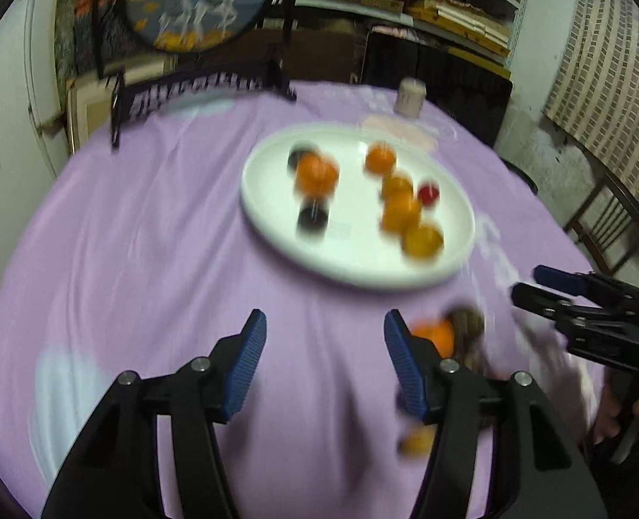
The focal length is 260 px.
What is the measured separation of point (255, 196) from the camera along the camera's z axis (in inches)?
9.31

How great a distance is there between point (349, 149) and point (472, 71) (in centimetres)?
129.2

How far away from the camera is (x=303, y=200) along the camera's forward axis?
0.271 m

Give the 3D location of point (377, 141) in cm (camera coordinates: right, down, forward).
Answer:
(8.3, -16.7, 34.4)

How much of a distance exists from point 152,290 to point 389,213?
222mm

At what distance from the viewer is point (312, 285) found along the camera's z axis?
0.216 metres

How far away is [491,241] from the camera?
283 mm

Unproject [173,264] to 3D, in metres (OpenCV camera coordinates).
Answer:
(-0.126, 0.005, 0.203)

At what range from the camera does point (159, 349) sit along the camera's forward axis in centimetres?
15.5

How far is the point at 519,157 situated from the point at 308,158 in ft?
5.445

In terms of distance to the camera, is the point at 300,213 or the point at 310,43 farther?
the point at 310,43

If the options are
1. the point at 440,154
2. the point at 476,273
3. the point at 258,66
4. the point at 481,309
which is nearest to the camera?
the point at 481,309

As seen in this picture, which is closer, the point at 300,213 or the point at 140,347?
the point at 140,347

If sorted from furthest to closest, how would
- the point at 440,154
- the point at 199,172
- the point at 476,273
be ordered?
the point at 440,154 > the point at 199,172 > the point at 476,273

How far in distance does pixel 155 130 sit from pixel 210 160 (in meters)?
0.177

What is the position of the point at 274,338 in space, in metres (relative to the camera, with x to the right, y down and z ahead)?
(-0.033, 0.057, 0.182)

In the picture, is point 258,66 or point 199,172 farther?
point 258,66

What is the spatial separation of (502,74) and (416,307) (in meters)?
1.680

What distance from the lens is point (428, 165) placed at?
1.051ft

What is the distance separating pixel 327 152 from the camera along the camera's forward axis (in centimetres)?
33.2

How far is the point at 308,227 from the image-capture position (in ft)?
0.764

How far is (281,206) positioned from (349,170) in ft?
0.376

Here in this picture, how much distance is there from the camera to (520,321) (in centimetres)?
21.3
